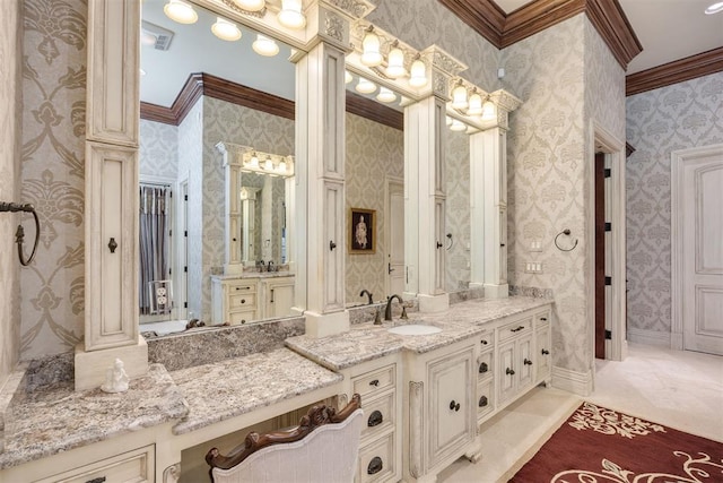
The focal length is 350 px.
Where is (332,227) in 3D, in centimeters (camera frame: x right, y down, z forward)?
(-16, -8, 194)

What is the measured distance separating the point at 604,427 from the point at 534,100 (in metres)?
2.87

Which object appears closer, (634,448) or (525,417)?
(634,448)

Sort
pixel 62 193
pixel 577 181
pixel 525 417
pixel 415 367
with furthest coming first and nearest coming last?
pixel 577 181, pixel 525 417, pixel 415 367, pixel 62 193

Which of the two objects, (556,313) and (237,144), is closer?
(237,144)

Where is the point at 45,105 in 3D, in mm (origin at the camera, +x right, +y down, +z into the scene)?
(-1154, -496, 1279)

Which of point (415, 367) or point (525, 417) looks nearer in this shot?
point (415, 367)

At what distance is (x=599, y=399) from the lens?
2951 mm

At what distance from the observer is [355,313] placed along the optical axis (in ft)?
7.44

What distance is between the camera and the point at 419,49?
281 cm

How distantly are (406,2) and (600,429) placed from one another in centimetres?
344

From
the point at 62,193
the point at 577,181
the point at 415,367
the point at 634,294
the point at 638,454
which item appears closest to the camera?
the point at 62,193

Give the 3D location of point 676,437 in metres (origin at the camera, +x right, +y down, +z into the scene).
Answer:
(2.11, 1.31, 2.35)

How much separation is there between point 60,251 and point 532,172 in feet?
11.8

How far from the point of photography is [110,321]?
128 cm

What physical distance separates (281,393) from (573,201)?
3.02 m

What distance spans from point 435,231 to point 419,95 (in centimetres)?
103

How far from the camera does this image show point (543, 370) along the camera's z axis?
3109mm

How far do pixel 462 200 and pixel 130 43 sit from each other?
2.76 m

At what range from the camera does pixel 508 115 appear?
11.9ft

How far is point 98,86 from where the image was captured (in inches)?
49.6

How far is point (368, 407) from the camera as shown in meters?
1.62

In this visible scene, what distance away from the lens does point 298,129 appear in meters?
2.01
